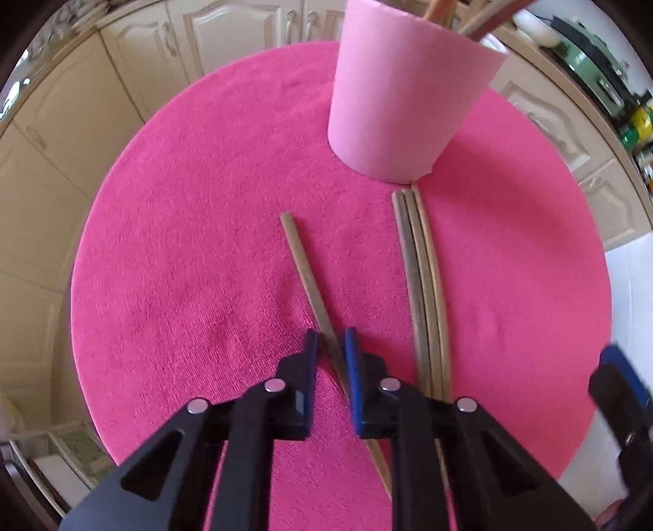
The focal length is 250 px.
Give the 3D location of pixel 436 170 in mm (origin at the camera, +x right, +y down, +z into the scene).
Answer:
(80, -76, 163)

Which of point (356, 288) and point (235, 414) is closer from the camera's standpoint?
point (235, 414)

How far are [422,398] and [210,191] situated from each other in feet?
0.51

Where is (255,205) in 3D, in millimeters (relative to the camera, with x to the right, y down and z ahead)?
(-43, -40, 141)

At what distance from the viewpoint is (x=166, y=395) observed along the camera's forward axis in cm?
10.9

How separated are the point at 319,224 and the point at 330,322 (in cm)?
5.5

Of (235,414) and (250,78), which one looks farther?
(250,78)

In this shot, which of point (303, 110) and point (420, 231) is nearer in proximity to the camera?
point (420, 231)

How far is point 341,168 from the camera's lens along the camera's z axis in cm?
15.3

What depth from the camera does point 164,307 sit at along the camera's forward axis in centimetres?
12.1

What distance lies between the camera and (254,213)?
0.458 ft

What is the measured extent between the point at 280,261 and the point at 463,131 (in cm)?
20.2

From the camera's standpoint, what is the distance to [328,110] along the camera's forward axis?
0.17 metres

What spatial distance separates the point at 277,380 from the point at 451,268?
121 millimetres

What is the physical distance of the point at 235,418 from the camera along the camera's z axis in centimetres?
6.1

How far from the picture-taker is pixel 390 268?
0.459 ft

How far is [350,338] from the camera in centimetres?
11.4
